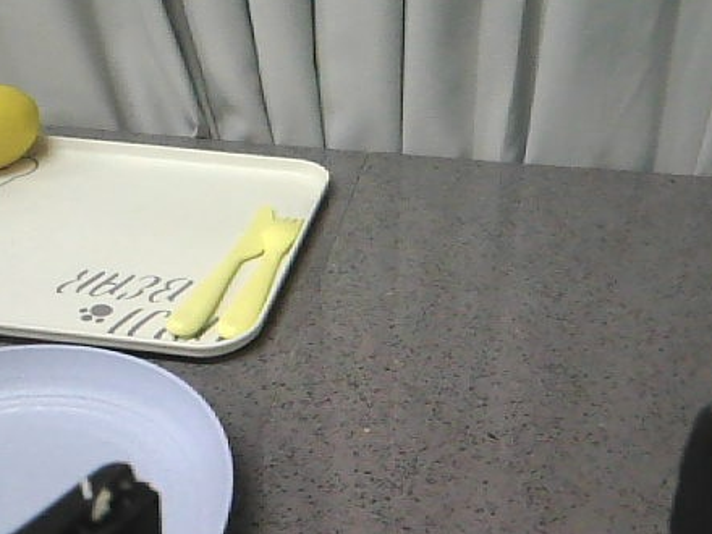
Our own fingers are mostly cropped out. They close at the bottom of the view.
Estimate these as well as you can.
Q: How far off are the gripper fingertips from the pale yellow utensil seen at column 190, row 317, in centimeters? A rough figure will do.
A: 40 cm
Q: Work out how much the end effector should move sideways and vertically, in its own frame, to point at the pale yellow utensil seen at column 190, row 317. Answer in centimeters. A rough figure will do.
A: left 13 cm and down 12 cm
